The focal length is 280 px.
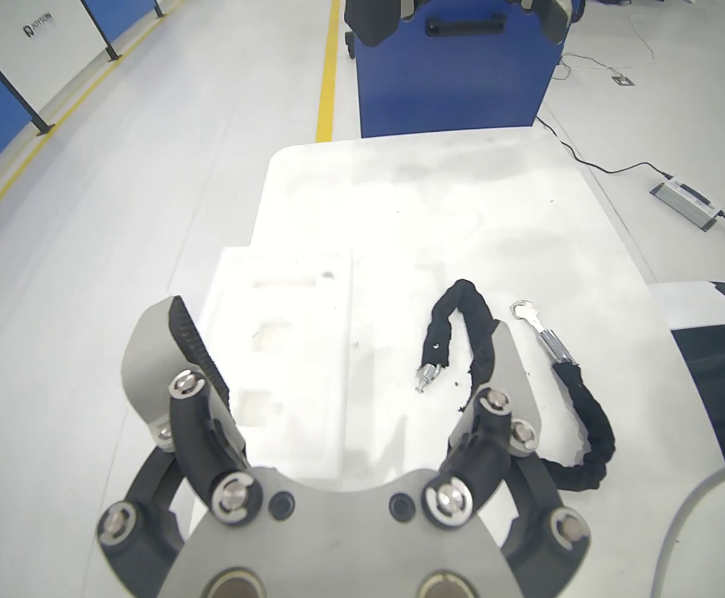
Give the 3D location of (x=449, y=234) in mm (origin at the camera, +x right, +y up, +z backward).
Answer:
(142, 104, -471)

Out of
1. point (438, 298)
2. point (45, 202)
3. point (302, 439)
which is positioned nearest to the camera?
point (302, 439)

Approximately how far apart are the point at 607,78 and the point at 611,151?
86.8 centimetres

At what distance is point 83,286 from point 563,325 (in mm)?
1789

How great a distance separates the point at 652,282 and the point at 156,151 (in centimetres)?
268.8

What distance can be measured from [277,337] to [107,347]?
1153 mm

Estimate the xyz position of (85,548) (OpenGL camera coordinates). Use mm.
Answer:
(-850, -768, -699)

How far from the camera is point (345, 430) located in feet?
1.070

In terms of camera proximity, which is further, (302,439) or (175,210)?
(175,210)

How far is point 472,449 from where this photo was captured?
74mm

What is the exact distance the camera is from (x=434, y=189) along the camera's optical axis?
52.7 centimetres

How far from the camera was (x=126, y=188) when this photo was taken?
154.0cm

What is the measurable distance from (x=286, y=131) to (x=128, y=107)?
5.097 feet

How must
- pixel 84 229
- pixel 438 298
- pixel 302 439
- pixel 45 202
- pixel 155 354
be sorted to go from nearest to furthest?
pixel 155 354
pixel 302 439
pixel 438 298
pixel 84 229
pixel 45 202

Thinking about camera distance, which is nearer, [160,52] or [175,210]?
[175,210]

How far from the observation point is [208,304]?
15.12 inches

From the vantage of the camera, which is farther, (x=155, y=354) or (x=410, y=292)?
(x=410, y=292)

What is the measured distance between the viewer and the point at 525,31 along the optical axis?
50.9 centimetres

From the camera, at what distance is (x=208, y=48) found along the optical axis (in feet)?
8.350

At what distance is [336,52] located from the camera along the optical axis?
7.314 ft

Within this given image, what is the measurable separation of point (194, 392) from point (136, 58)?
4.329 metres

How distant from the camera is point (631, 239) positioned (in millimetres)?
1196

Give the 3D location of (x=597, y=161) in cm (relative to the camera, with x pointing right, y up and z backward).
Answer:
(120.0, 70.4, -145.0)
